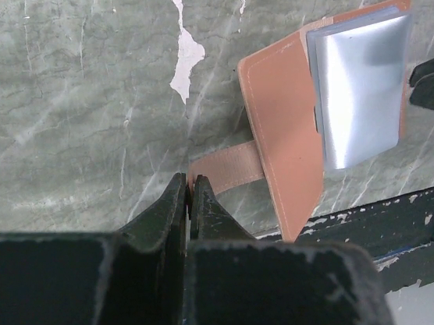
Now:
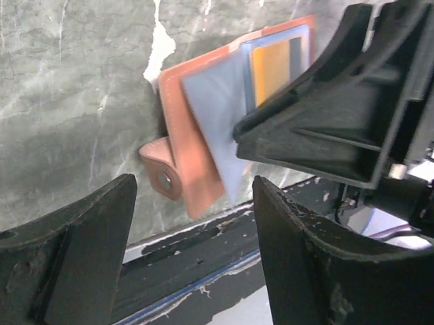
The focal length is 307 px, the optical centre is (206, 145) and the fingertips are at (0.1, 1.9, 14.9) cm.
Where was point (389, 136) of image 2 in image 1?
out of view
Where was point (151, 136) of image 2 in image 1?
[183, 147]
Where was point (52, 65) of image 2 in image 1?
[76, 82]
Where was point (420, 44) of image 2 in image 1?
out of view
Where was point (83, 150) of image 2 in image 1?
[112, 161]
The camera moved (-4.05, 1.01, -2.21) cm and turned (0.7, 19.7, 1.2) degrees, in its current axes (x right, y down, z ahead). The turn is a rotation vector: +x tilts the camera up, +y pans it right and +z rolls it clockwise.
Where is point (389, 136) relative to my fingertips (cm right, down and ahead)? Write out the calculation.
Match in image 1: out of view, so can't triangulate
Estimated depth ≈ 15.9 cm
Right of the camera = (x - centre x) * depth / focal length = (389 - 206) * 15.9 / 307 = 9.5 cm
Down from the camera = (y - centre y) * depth / focal length = (136 - 145) * 15.9 / 307 = -0.5 cm
From the fingertips = (right, down, depth) - fingertips = (9.5, -0.5, 15.9) - (0.1, 1.9, 14.9) = (9.4, -2.4, 1.0) cm
If I closed now, would that point be between the fingertips? no
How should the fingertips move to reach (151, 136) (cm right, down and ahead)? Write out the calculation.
Match in image 1: (183, 147)
Lens distortion: small
Without the rotation = (183, 147) rotated by (-0.7, -19.7, -1.2) degrees = (70, 153)
Shift in x = 70 - 151 = -81 px
Pixels from centre = 70 - 206 = -136 px
Depth = (focal length * move right - pixels from centre * move ahead) / shift = (307 * (-4.05) - (-136) * (-2.21)) / (-81) = (-1243.35 - 300.56) / (-81) = -1543.91 / (-81) = 19.1 cm
Right of the camera = (x - centre x) * depth / focal length = (151 - 206) * 19.1 / 307 = -3.4 cm
Down from the camera = (y - centre y) * depth / focal length = (136 - 145) * 19.1 / 307 = -0.6 cm
From the fingertips = (right, down, depth) - fingertips = (-3.4, -0.6, 19.1) - (0.1, 1.9, 14.9) = (-3.5, -2.5, 4.2) cm
If I closed now, would that point be between the fingertips? no
